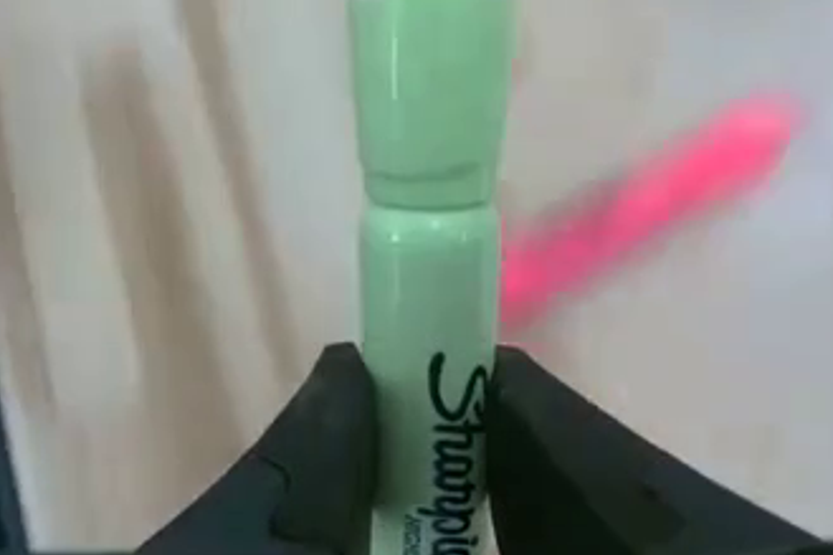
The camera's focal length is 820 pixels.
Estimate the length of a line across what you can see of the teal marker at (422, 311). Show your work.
Actual size ≈ 1.5 cm
Opposite edges: (363, 311), (494, 311)
Size in pixels = 494 - 363 = 131 px
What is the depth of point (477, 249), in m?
0.089
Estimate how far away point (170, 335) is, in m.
0.256
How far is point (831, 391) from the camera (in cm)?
21.1
